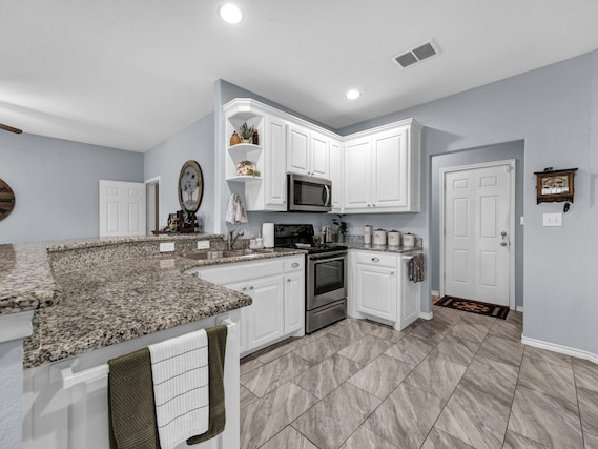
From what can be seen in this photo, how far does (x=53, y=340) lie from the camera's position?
2.17 ft

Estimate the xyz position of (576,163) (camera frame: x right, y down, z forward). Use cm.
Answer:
(243, -54, 245)

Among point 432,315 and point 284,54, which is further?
point 432,315

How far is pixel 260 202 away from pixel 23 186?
411cm

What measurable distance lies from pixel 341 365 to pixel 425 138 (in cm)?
276

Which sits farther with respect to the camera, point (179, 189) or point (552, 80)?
point (179, 189)

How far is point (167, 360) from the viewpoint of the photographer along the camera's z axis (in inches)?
30.2

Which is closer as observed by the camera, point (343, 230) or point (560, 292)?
point (560, 292)

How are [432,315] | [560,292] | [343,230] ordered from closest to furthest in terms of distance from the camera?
[560,292] < [432,315] < [343,230]

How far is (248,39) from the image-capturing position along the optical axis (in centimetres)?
214

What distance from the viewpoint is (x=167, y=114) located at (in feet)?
11.8

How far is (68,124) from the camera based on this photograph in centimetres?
383

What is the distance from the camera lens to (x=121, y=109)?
3.43 metres

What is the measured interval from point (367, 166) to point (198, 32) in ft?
7.57

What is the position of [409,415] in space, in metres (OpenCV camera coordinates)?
(0.68, 1.19, 1.70)

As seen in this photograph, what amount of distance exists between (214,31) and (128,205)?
13.9 feet

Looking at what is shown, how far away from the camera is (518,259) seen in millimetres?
3638

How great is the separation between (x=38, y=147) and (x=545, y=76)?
676 cm

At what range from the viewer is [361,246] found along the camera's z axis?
3.36m

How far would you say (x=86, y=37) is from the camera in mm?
2062

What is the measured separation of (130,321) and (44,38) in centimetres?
264

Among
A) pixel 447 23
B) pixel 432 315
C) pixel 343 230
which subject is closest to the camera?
pixel 447 23

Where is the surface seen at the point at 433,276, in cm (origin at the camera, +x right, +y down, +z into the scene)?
(213, 82, 435)
